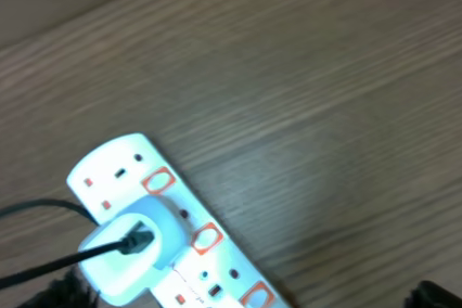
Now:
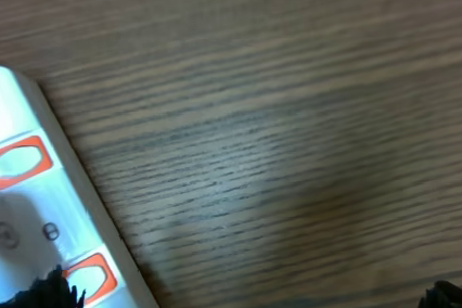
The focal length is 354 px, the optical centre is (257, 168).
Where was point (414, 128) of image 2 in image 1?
[369, 124]
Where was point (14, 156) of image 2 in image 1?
[156, 178]
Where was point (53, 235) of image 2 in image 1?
[186, 216]
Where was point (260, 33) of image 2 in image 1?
[272, 88]
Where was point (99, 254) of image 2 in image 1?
[210, 222]
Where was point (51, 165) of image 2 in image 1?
[175, 180]
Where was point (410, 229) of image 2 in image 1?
[379, 181]
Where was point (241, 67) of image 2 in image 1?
[265, 109]
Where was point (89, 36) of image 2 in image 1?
[175, 107]
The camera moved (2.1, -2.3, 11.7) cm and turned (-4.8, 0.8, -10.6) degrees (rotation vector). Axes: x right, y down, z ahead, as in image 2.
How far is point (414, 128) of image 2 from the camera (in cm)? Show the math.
Same point in image 1: (369, 124)
Lens distortion: small
With the camera's turn undone = (369, 124) rotated by (4.8, -0.8, 10.6) degrees = (374, 115)
Parallax in x = 374 - 414 = -40 px
Pixels from centre = 374 - 257 = 117 px
Depth = (focal length × move right - pixels from centre × move ahead) / parallax = (354 × 2.1 - 117 × 11.7) / (-40) = (743.4 - 1368.9) / (-40) = -625.5 / (-40) = 15.6 cm
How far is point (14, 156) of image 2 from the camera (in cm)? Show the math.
Same point in image 1: (156, 178)
Lens distortion: small
With the camera's turn undone = (156, 178) rotated by (4.8, -0.8, 10.6) degrees = (153, 129)
Parallax in x = 153 - 14 = 139 px
Pixels from centre = 153 - 257 = -104 px
Depth = (focal length × move right - pixels from centre × move ahead) / parallax = (354 × 2.1 - (-104) × 11.7) / 139 = (743.4 - (-1216.8)) / 139 = 1960.2 / 139 = 14.1 cm
